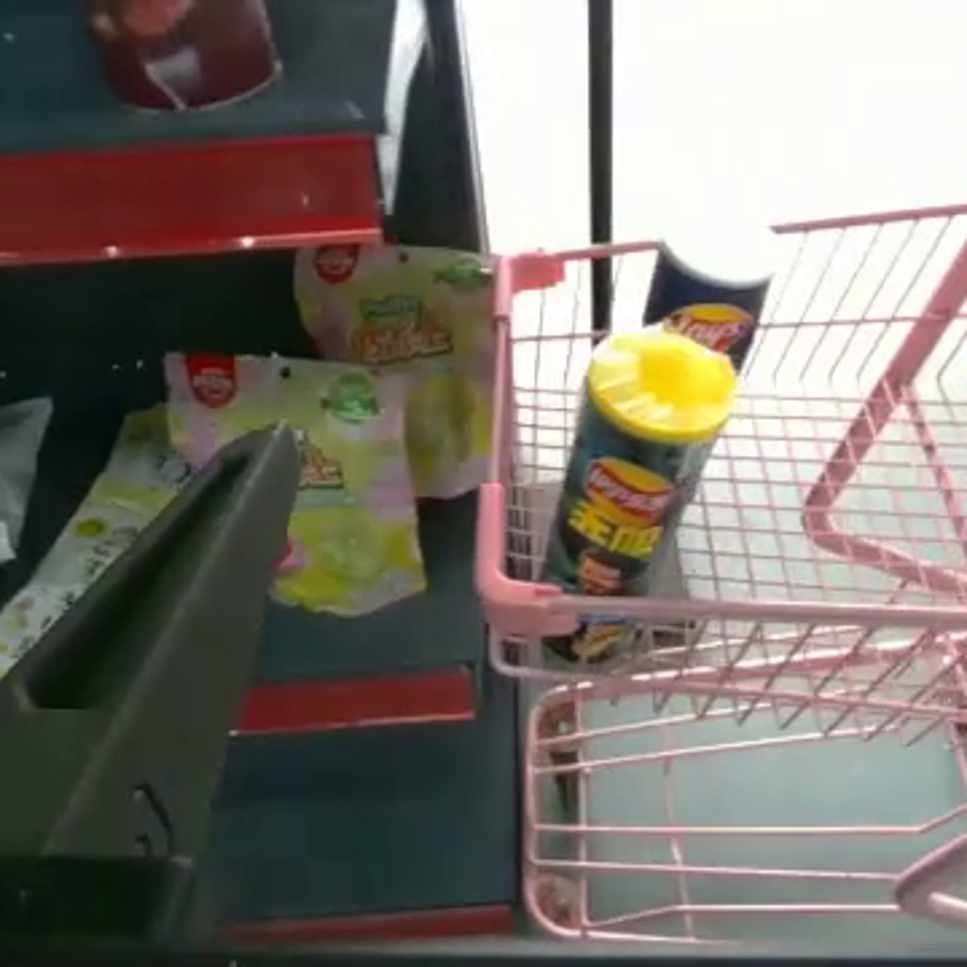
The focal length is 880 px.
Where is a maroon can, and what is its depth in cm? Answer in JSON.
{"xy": [186, 49], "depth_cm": 32.3}
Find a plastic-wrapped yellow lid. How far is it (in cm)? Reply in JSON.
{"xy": [659, 380], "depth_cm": 39.6}
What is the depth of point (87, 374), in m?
0.799
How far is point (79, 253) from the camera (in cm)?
34.5
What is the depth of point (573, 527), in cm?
45.5
